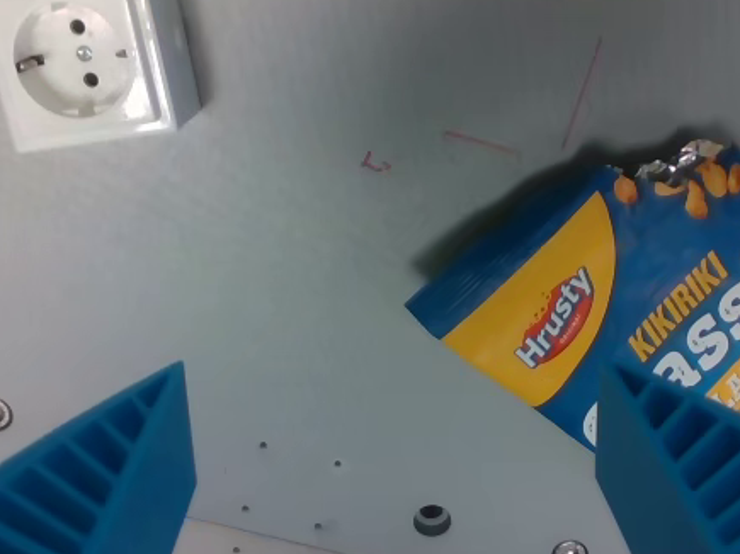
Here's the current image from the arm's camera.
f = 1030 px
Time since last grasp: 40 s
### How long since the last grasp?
It has been 40 seconds since the last grasp.

### Compute the depth of point (472, 184) in camera coordinates. (in mm) No need to be exact. Just the number.
438

### Check: point (460, 362) nearer than 980 mm to camera? (yes/no)
Yes

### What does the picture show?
A blue and yellow Hrusty snack bag and a white power socket lie on a grey surface with a few holes and red marks, with two blue gripper fingers at the lower edges.

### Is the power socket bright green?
No, the power socket is white.

### Where along the depth axis is the snack bag at (684, 318), counting from the camera in mm? No need to be exact. Just the number.
427

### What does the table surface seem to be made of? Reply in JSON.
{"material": "metal"}

### From where this photo was taken, how far away is the white wall socket at (89, 50) in mm? No need to be exact. Just the number.
380

